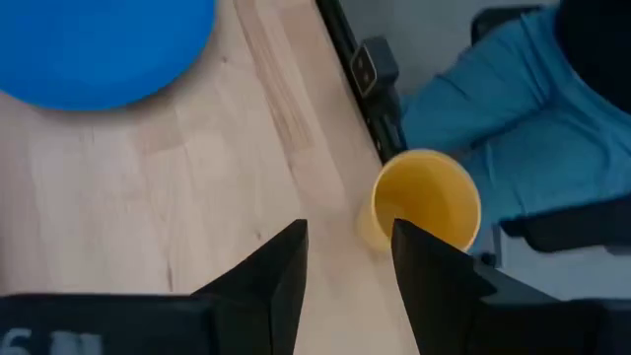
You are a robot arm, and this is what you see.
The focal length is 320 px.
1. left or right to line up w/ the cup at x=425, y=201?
right
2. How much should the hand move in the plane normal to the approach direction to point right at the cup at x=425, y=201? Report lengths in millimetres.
right 90; down 66
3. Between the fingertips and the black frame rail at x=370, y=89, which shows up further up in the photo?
the black frame rail at x=370, y=89
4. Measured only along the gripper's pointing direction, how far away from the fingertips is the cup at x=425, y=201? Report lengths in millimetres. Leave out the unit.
180
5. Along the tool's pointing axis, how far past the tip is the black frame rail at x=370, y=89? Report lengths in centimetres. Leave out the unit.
25.1
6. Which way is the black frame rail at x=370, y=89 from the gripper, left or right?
right
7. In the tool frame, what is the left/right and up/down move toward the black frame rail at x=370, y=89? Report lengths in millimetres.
right 43; up 32
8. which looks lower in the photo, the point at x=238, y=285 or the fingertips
the point at x=238, y=285
